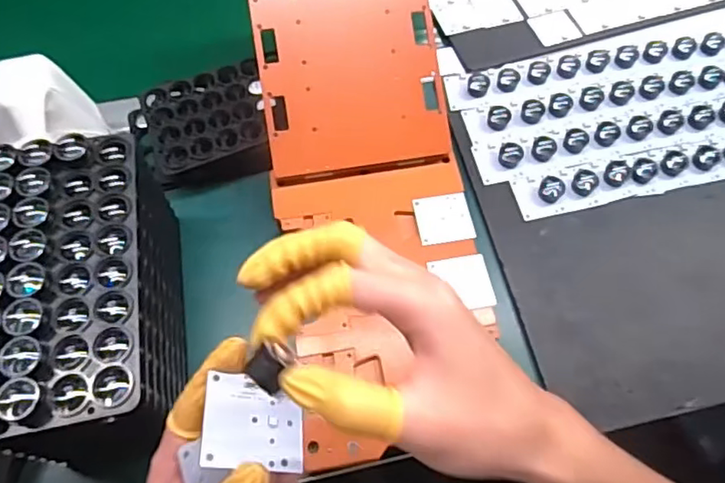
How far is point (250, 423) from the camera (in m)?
0.268
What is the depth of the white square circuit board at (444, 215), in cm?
51.0
